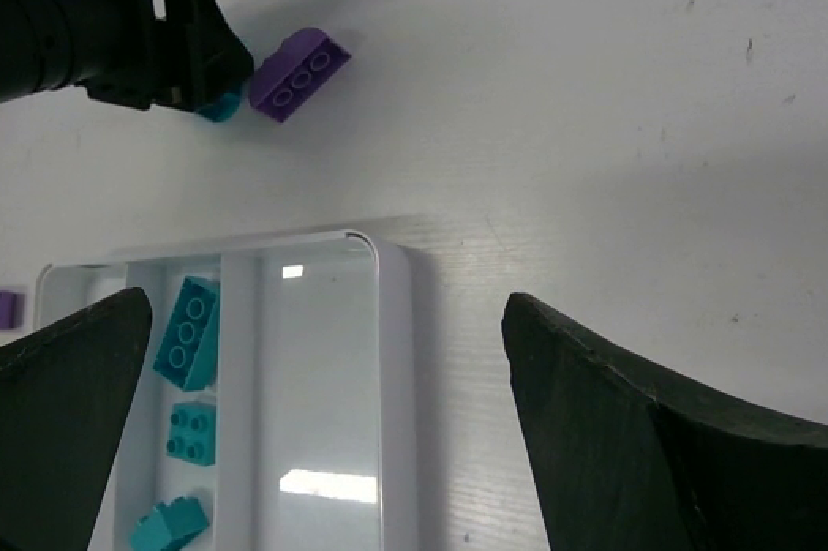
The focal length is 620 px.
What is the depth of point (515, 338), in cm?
13.8
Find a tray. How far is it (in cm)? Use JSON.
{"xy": [307, 496], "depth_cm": 35.0}
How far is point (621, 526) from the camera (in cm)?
8.5
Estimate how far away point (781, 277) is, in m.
0.261
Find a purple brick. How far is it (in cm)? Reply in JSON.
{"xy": [286, 81], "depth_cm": 38.0}
